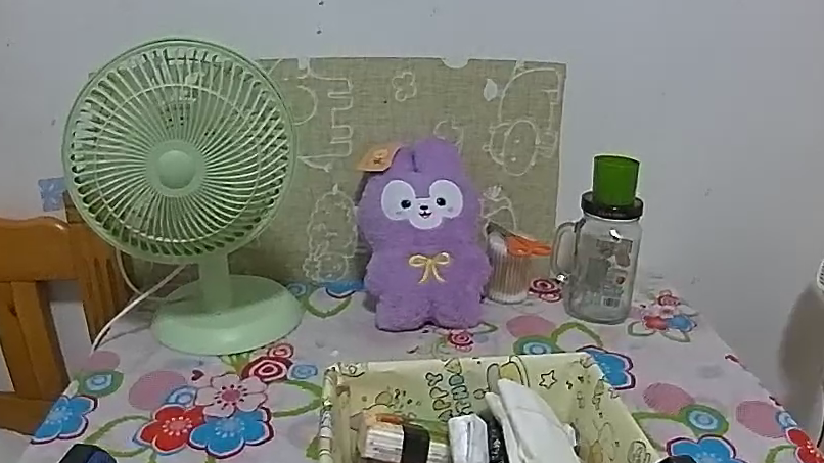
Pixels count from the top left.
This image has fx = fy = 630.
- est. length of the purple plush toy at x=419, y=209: 21cm
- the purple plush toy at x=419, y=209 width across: 12cm
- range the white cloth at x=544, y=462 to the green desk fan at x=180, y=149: 38cm
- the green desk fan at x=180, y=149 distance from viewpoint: 52cm
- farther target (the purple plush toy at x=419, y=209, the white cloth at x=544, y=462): the purple plush toy
